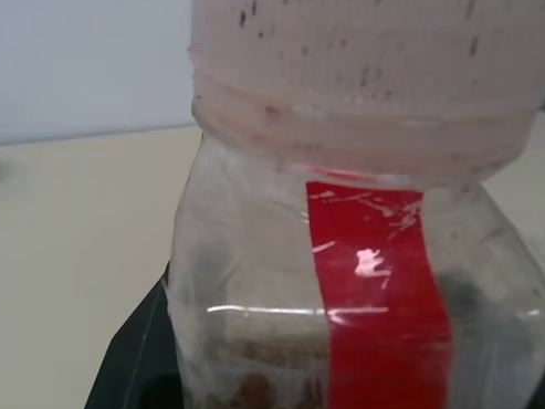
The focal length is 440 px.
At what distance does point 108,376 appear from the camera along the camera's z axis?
0.063 meters

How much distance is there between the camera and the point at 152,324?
6.9 cm

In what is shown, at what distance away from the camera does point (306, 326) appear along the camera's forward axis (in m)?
0.061

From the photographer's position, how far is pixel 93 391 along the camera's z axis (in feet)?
0.205
